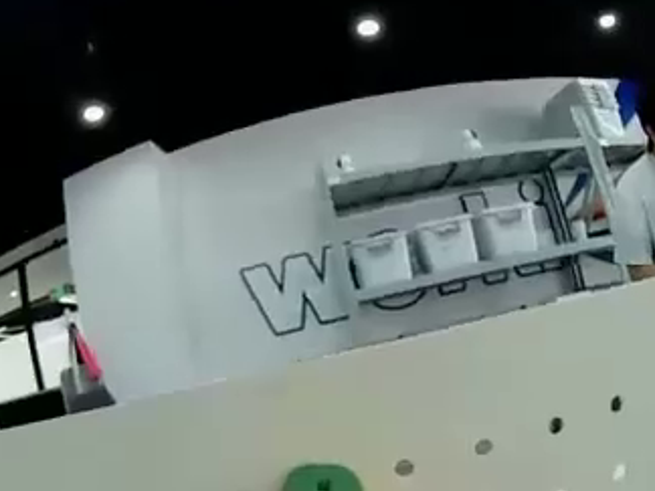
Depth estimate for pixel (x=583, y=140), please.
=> Depth: 202.2 centimetres.
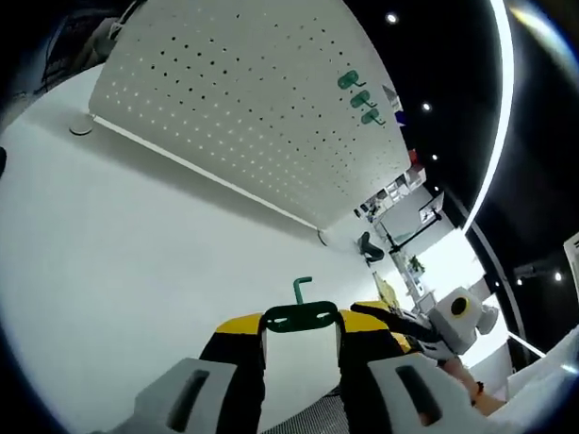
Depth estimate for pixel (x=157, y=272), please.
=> Depth: 18.3 centimetres.
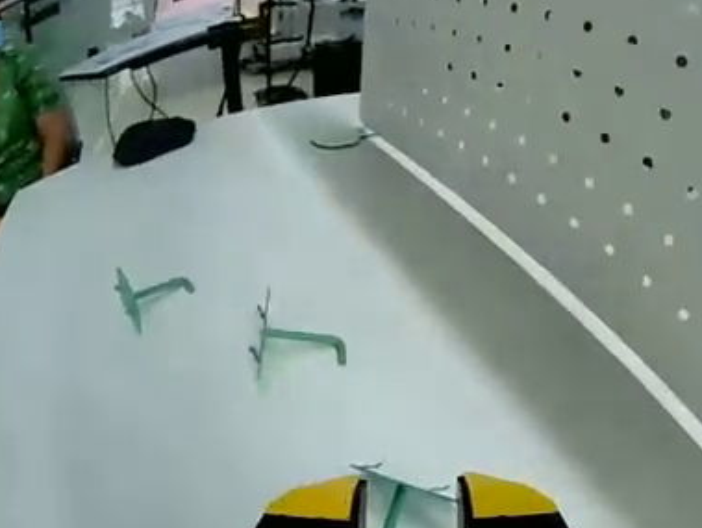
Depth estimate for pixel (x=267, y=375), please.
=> Depth: 17.6 centimetres.
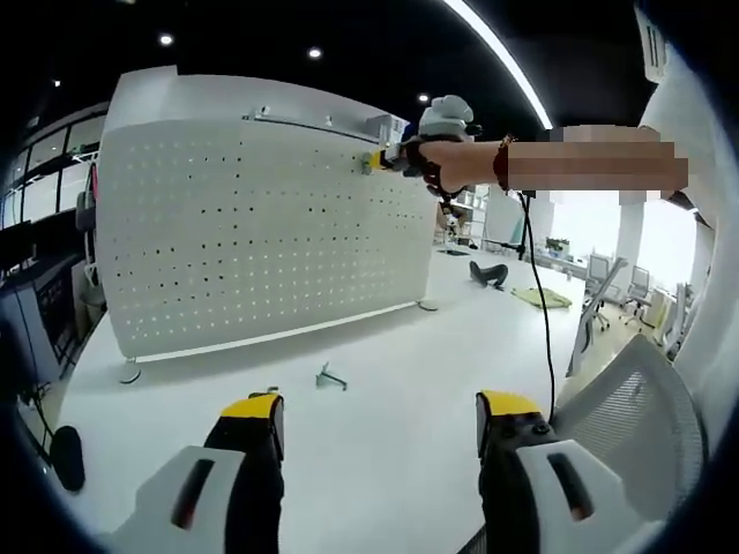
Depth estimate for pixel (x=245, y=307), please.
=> Depth: 36.6 centimetres.
